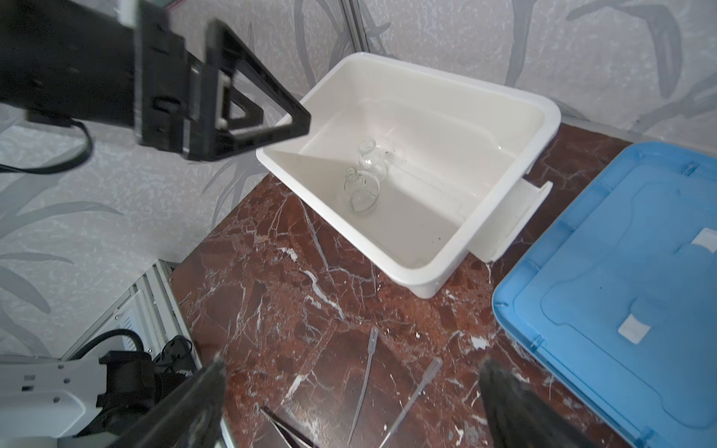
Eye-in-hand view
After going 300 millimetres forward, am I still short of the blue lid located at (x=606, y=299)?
no
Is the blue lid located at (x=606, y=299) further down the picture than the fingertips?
no
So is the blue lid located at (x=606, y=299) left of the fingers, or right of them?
right
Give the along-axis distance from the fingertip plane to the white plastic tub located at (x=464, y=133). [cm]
about 31.1 centimetres
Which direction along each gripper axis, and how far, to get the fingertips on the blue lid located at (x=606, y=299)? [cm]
right by 31.2 centimetres; down by 12.3 centimetres; forward by 16.9 centimetres
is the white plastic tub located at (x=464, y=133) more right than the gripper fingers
yes
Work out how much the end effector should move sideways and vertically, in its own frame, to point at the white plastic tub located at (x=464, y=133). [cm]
right by 16.7 centimetres; up by 3.7 centimetres
